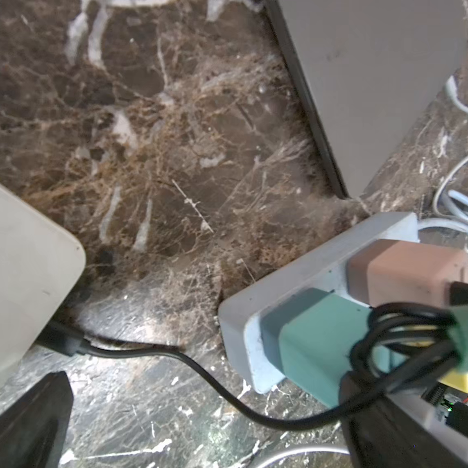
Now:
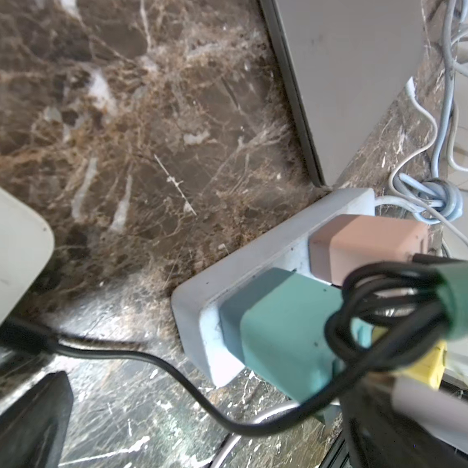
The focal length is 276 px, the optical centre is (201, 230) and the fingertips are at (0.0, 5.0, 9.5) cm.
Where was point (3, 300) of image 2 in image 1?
[44, 308]
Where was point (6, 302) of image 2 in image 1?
[47, 310]
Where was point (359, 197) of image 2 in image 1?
[400, 221]
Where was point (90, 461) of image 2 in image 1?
[117, 457]
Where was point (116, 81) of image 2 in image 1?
[137, 118]
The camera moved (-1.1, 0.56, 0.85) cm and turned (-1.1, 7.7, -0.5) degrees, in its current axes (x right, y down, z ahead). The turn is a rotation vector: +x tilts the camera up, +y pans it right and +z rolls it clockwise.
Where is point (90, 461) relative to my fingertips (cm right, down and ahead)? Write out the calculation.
Match in image 1: (117, 457)
Lens distortion: small
Corrected for the turn = (117, 457) rotated by (1.1, -7.7, 0.5) degrees = (74, 459)
Parallax in x = 74 - 90 = -16 px
Pixels from centre = 74 - 201 = -127 px
Depth = (focal length * move right - pixels from centre * move ahead) / parallax = (276 * (-1.1) - (-127) * 0.85) / (-16) = (-303.6 - (-107.95)) / (-16) = -195.65 / (-16) = 12.2 cm
Right of the camera: about -4.9 cm
Down from the camera: about 9.6 cm
From the fingertips = (right, down, depth) - fingertips = (-4.9, 9.6, 12.2) - (0.0, 5.0, 9.5) = (-4.9, 4.6, 2.7) cm
If I closed now, would that point be between the fingertips? no
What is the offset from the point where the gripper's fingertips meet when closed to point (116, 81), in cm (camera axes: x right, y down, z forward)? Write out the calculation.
Match in image 1: (137, 118)
Lens distortion: small
Corrected for the turn = (137, 118) rotated by (1.1, -7.7, 0.5) degrees = (97, 106)
Parallax in y = 106 - 81 = 25 px
Pixels from centre = 106 - 230 = -124 px
Depth = (focal length * move down - pixels from centre * move ahead) / parallax = (276 * 0.56 - (-124) * 0.85) / 25 = (154.56 - (-105.4)) / 25 = 259.96 / 25 = 10.4 cm
Right of the camera: about -3.2 cm
Down from the camera: about -5.3 cm
From the fingertips = (right, down, depth) - fingertips = (-3.2, -5.3, 10.4) - (0.0, 5.0, 9.5) = (-3.2, -10.3, 0.9) cm
If I closed now, would that point be between the fingertips? no
